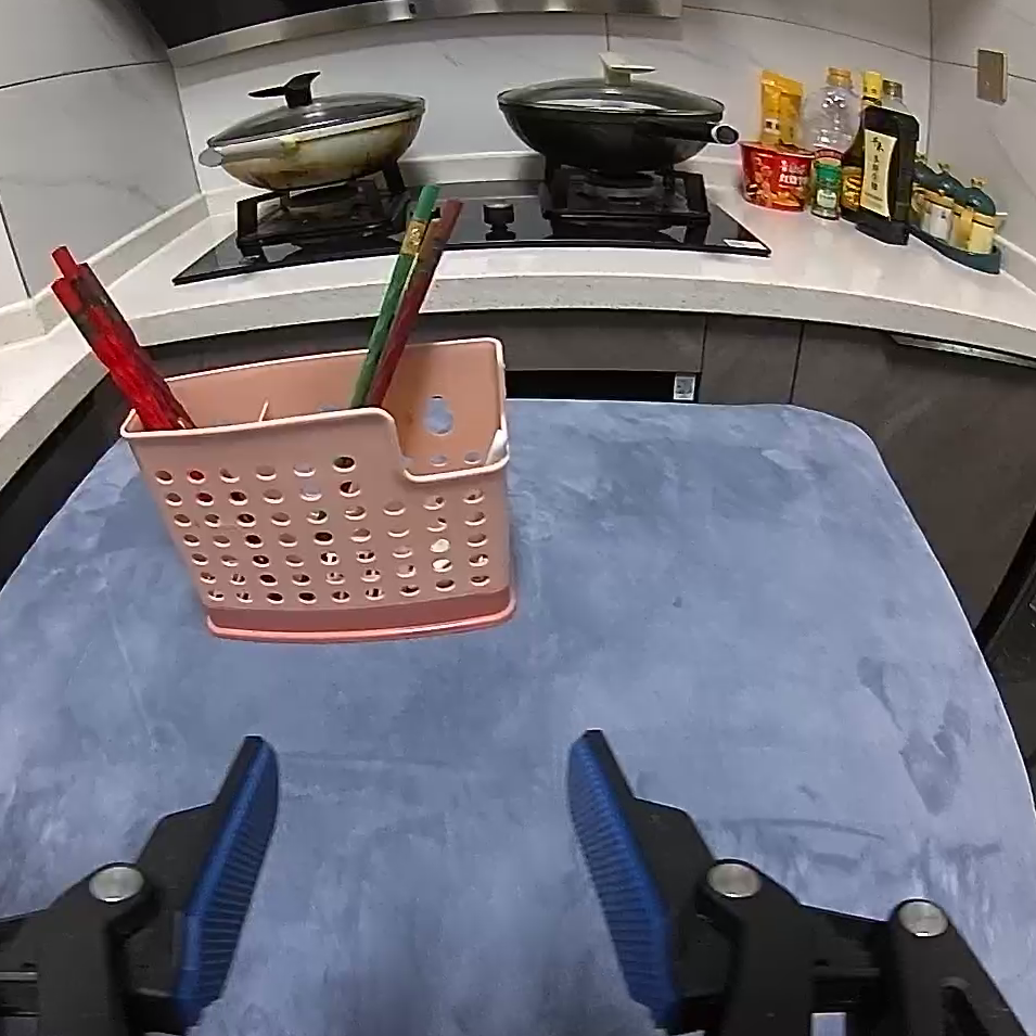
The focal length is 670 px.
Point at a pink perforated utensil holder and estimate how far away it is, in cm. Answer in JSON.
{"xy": [312, 520], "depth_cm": 32.6}
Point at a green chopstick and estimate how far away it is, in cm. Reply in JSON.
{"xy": [427, 196], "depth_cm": 28.5}
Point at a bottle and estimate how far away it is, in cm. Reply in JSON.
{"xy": [831, 118], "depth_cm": 78.2}
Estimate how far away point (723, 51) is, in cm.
80.9
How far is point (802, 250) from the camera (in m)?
0.696
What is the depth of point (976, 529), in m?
0.769
